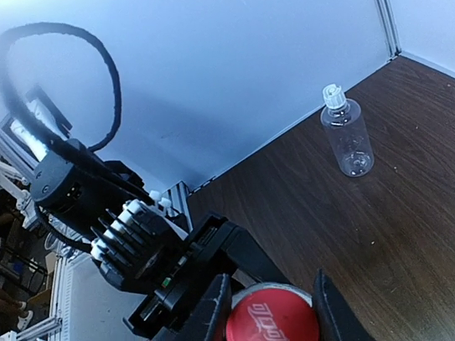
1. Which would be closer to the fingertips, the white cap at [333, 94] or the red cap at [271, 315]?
The red cap
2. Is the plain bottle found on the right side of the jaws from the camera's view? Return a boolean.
True
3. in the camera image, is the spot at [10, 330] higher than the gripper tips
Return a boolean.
False
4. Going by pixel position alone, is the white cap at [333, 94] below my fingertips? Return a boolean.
False
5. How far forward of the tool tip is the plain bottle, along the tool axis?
34.7 centimeters
